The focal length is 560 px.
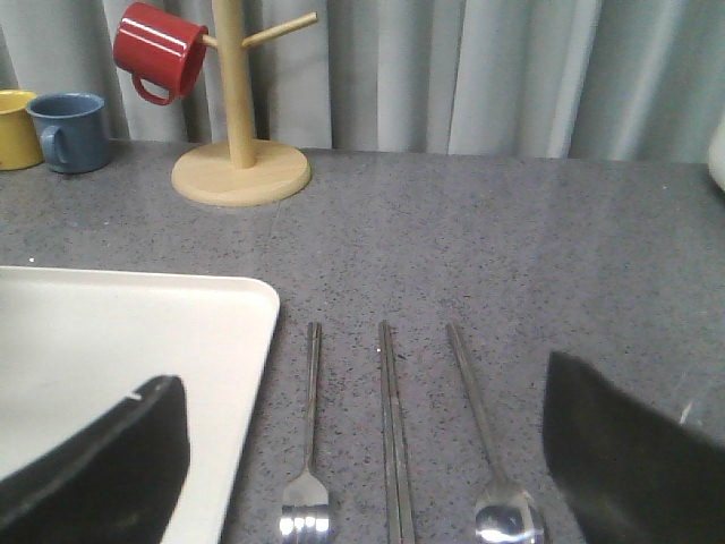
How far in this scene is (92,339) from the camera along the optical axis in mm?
392

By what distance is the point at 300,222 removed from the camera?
1.764ft

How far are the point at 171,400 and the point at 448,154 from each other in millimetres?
611

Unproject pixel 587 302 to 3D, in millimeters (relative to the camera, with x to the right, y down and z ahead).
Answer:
(183, 34, 448)

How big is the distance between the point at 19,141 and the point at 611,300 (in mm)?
604

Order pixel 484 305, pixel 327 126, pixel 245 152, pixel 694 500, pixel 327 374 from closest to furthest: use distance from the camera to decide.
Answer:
pixel 694 500 < pixel 327 374 < pixel 484 305 < pixel 245 152 < pixel 327 126

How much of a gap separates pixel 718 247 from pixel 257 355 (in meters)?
0.433

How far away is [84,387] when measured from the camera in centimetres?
35.7

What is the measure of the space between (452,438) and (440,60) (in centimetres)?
44.8

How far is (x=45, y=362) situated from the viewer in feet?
1.226

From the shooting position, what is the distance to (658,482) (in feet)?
0.255

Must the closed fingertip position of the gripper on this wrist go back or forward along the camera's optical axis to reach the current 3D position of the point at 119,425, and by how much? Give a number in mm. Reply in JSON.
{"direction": "back", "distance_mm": 25}

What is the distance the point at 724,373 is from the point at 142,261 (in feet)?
1.479

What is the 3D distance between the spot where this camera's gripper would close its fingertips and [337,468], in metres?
0.219

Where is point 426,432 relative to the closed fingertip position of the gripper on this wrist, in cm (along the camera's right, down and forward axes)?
(3.8, 7.3, 22.3)

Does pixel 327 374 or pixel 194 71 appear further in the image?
pixel 194 71

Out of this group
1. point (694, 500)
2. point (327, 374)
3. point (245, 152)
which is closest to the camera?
point (694, 500)

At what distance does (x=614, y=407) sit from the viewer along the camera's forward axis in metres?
0.093

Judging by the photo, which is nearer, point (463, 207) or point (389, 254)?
point (389, 254)

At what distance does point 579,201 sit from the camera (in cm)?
59.1

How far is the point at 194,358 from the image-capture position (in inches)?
15.02

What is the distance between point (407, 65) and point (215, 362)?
1.344 ft

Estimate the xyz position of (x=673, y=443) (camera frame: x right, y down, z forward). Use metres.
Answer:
(0.045, 0.027, 0.081)

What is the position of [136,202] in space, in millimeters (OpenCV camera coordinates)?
(-221, -56, 556)

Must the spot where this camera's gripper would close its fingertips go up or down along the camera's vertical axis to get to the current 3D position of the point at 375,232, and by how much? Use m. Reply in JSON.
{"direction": "up", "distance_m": 0.057}

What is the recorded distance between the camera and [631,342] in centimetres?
41.1
